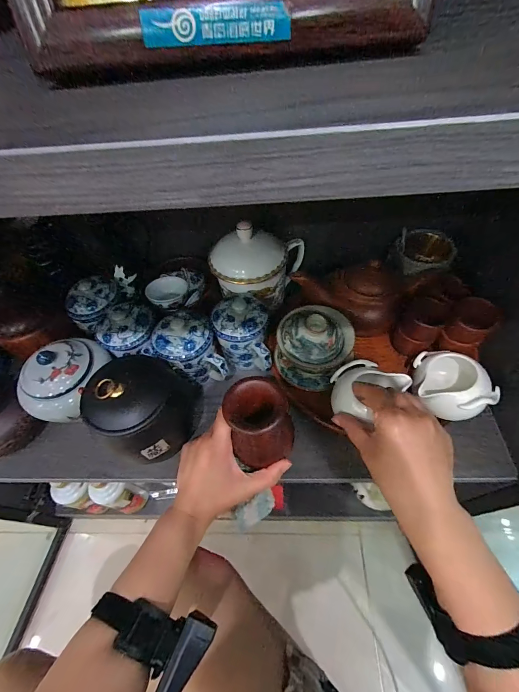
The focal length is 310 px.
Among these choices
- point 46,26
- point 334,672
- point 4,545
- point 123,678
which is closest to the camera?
point 46,26

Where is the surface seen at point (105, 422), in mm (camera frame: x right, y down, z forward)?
(-163, 82, 334)

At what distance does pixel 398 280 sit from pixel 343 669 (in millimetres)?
766

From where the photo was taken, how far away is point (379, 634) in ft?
2.139

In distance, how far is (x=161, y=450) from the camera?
14.45 inches

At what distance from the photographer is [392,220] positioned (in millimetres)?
479

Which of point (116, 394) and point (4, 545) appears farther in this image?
point (4, 545)

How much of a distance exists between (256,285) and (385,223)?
222mm

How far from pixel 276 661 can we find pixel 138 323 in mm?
452

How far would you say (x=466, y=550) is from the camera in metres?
0.262

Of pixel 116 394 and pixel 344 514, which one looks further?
pixel 344 514

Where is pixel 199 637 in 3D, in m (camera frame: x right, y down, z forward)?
(-0.056, 0.275, 0.296)

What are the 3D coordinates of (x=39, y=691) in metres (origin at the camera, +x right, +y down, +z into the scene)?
(-0.172, 0.270, 0.245)

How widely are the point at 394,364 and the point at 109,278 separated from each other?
44.4 cm

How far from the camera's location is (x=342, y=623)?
67.0 cm

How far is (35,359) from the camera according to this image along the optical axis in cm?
38.9

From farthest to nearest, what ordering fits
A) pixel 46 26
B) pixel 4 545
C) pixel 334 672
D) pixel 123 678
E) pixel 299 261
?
pixel 4 545 > pixel 334 672 > pixel 299 261 > pixel 123 678 > pixel 46 26

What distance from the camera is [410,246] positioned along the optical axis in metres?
0.476

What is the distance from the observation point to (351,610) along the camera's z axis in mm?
679

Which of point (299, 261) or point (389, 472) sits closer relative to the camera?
point (389, 472)

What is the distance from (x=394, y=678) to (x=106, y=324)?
0.846 meters

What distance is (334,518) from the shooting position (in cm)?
67.0

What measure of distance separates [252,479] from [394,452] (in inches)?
6.44
